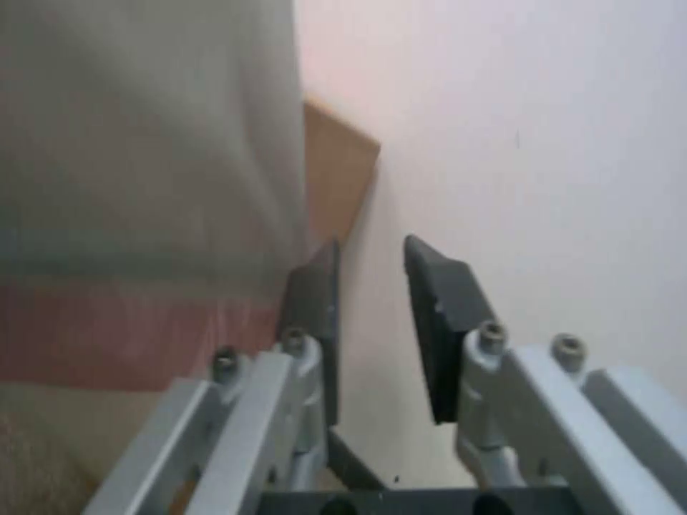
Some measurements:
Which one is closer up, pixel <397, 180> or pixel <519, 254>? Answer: In the depth comparison of pixel <397, 180> and pixel <519, 254>, the closer one is pixel <519, 254>.
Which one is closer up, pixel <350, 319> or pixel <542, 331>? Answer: In the depth comparison of pixel <350, 319> and pixel <542, 331>, the closer one is pixel <542, 331>.
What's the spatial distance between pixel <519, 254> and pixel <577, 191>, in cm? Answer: Pixel <519, 254> and pixel <577, 191> are 9cm apart.
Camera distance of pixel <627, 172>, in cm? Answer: The z-distance from the camera to pixel <627, 172> is 42cm.
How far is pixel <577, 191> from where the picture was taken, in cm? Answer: Pixel <577, 191> is at a depth of 45cm.
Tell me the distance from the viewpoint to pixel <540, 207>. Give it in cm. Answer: The camera sees pixel <540, 207> at a depth of 47cm.
